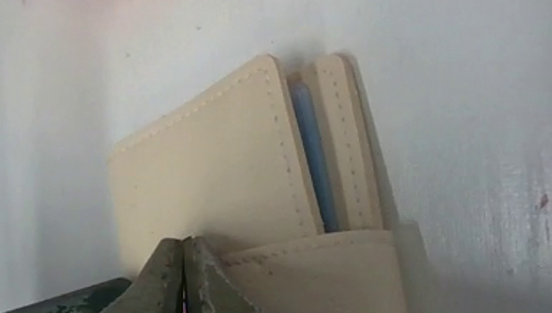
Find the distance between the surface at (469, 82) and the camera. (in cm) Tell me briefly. From the lens, the surface at (469, 82) is about 11.3 cm away.
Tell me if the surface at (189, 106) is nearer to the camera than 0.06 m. Nope
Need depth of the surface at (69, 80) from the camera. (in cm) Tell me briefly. The camera is separated from the surface at (69, 80) by 21.7 cm.
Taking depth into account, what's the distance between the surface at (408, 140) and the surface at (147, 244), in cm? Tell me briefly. The surface at (147, 244) lies at a distance from the surface at (408, 140) of about 7.4 cm.
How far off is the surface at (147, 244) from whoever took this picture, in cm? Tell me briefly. Measured from the camera, the surface at (147, 244) is 15.8 cm away.
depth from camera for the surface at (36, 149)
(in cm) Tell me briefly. Looking through the camera, the surface at (36, 149) is about 23.3 cm away.
